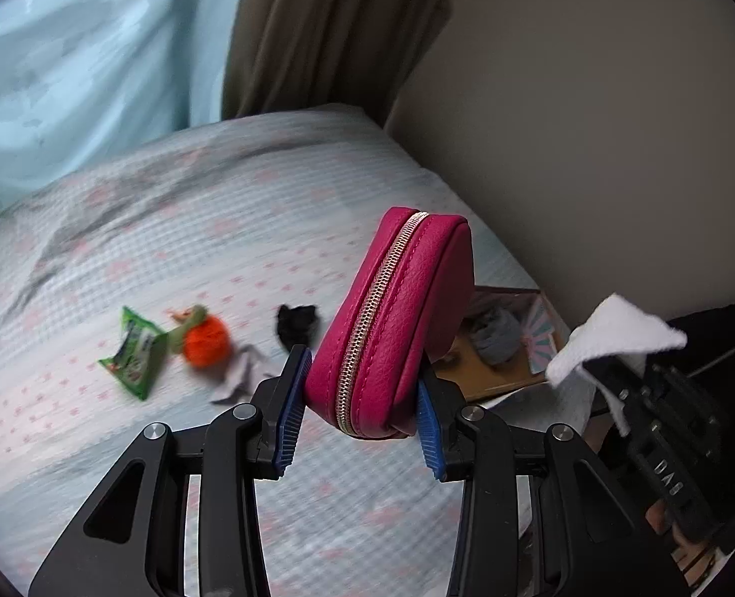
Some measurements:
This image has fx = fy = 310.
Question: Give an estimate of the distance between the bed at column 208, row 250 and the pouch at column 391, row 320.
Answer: 18.1 inches

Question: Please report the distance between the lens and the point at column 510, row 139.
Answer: 27.3 inches

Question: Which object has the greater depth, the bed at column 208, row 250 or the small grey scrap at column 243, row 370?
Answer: the bed

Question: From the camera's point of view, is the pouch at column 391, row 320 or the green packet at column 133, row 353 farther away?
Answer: the green packet

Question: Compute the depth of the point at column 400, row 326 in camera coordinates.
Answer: 3.8 inches

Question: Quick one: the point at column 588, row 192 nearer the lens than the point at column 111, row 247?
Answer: no

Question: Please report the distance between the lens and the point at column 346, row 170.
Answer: 25.9 inches

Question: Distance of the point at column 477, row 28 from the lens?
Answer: 22.4 inches

